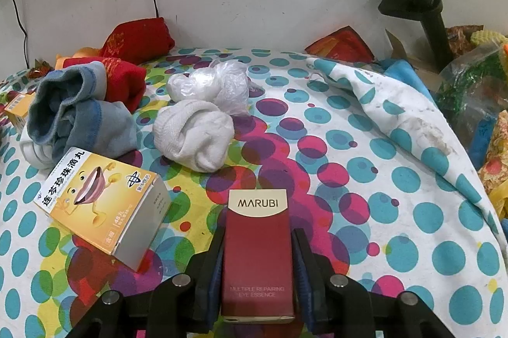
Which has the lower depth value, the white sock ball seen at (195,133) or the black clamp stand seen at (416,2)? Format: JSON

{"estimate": "white sock ball"}

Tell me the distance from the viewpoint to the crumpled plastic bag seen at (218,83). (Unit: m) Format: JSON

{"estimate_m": 0.176}

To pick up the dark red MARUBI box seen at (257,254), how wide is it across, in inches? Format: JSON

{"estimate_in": 1.0}

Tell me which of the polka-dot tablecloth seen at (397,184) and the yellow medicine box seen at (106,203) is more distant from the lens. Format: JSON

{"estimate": "polka-dot tablecloth"}

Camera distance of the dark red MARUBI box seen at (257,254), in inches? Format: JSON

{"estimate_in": 3.5}

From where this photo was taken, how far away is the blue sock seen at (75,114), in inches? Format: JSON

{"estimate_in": 4.7}

